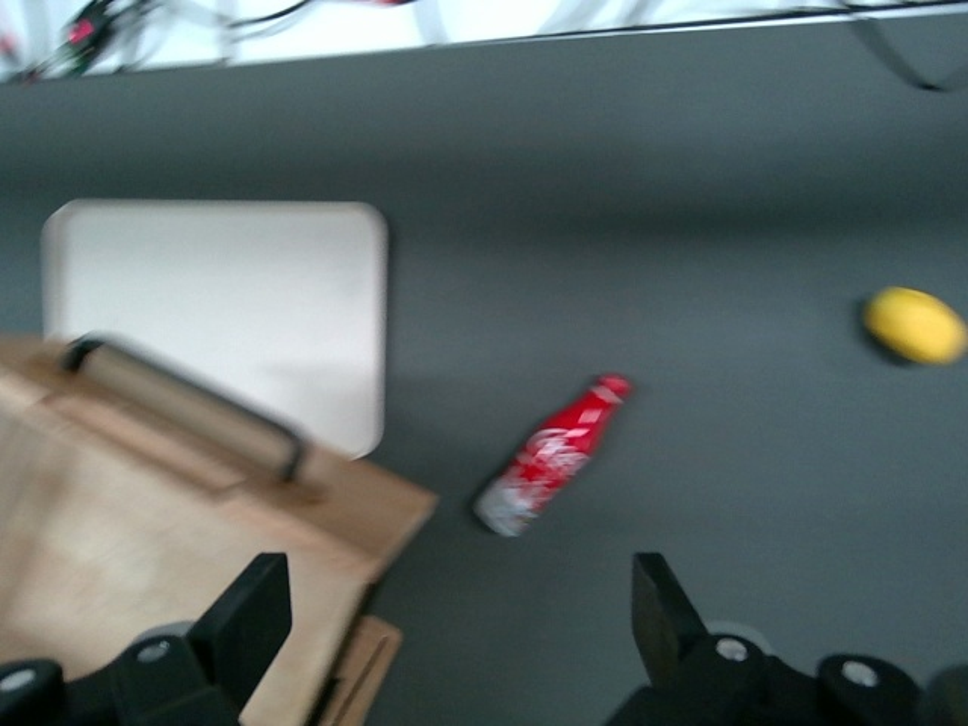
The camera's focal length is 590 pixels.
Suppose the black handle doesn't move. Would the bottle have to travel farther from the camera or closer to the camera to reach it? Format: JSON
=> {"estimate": "closer"}
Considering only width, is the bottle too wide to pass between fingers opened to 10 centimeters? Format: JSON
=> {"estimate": false}
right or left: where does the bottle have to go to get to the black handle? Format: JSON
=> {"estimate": "left"}
